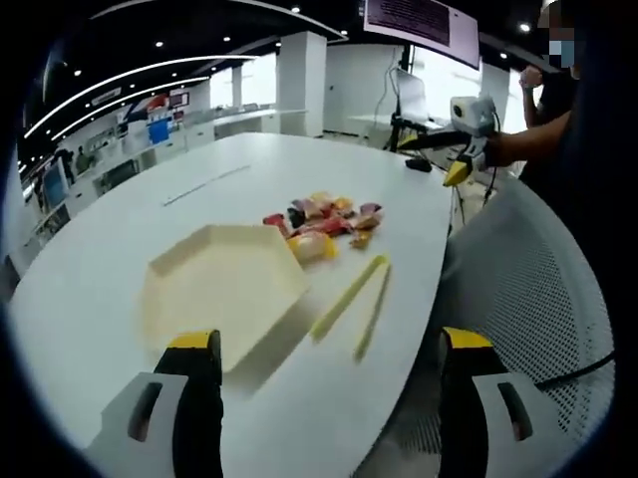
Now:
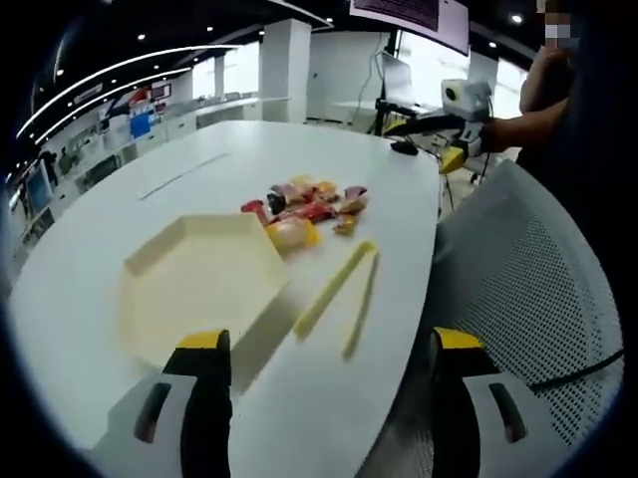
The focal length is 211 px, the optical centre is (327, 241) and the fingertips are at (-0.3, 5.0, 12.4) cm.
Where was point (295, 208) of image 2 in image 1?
[314, 223]
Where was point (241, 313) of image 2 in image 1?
[260, 316]
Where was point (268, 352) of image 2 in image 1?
[284, 353]
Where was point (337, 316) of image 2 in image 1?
[350, 323]
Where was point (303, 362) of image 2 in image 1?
[316, 364]
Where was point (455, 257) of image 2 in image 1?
[463, 273]
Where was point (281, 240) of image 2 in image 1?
[301, 252]
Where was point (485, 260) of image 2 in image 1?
[489, 274]
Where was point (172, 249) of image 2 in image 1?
[197, 254]
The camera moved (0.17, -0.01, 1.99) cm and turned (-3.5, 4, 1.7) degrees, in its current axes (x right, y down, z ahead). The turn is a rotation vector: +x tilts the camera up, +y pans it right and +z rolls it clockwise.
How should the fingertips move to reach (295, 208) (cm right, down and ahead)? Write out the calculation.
Same point in image 1: (314, 223)
Lens distortion: small
Corrected for the turn = (314, 223) rotated by (3.5, -4, -1.7) degrees = (298, 210)
Disparity in x = 298 − 295 = 3 px, too small to triangulate
Depth ≈ 29.9 cm
Right of the camera = (x − centre x) × depth / focal length = (295 − 327) × 29.9 / 211 = -4.5 cm
Down from the camera = (y − centre y) × depth / focal length = (208 − 241) × 29.9 / 211 = -4.7 cm
From the fingertips = (right, down, depth) − fingertips = (-4.5, -4.7, 29.9) − (-0.3, 5.0, 12.4) = (-4.2, -9.7, 17.5) cm
Is that point where the fingertips would close? no
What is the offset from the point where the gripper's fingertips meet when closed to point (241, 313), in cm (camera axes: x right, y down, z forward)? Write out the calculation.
Same point in image 1: (260, 316)
Lens distortion: small
Corrected for the turn = (260, 316) rotated by (3.5, -4, -1.7) degrees = (247, 306)
Disparity in y = 306 − 313 = -7 px, too small to triangulate
Depth ≈ 17.9 cm
Right of the camera ≈ -8.1 cm
Down from the camera ≈ 6.7 cm
From the fingertips = (right, down, depth) − fingertips = (-8.1, 6.7, 17.9) − (-0.3, 5.0, 12.4) = (-7.8, 1.7, 5.5) cm
Is that point where the fingertips would close? no
